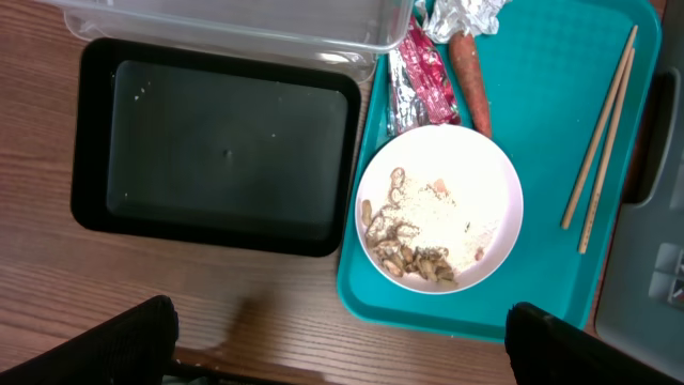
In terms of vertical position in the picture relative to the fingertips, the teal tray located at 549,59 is further up.
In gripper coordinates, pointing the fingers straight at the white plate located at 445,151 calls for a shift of 11 cm right and 5 cm down.
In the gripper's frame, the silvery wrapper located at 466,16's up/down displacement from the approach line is 8 cm up.
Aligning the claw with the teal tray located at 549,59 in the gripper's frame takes 23 cm right and 4 cm up.
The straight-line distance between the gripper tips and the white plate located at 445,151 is 32 cm.
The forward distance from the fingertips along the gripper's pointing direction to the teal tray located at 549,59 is 35 cm.
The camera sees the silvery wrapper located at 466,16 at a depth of 35 cm.
